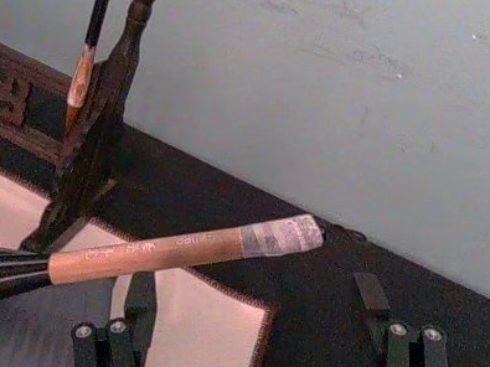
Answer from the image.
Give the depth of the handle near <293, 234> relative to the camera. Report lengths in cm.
20.1
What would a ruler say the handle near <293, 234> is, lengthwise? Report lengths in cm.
11.2
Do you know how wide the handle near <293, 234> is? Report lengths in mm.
12
